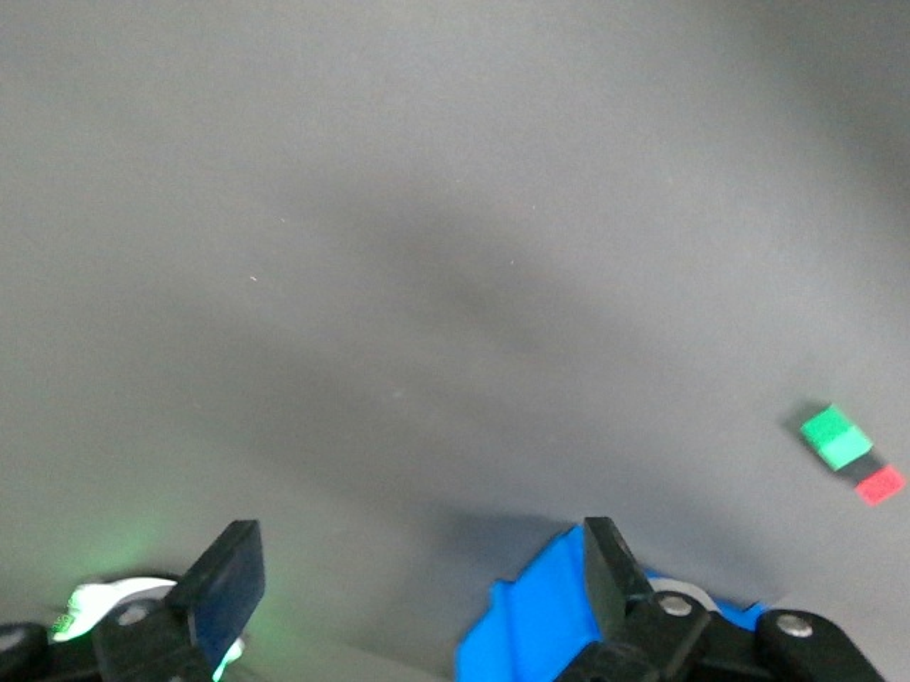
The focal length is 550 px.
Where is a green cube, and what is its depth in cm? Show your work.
Location: (839, 441)
Edges: (819, 452), (852, 423)
Apparent size = sqrt((852 - 819)^2 + (452 - 423)^2) = 44 px
True size: about 3.8 cm
Distance from the camera = focal length * true size / apparent size = 550 * 3.8 / 44 = 47.5 cm
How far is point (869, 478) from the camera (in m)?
0.552
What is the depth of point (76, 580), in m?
0.619
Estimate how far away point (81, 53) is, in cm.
37.1
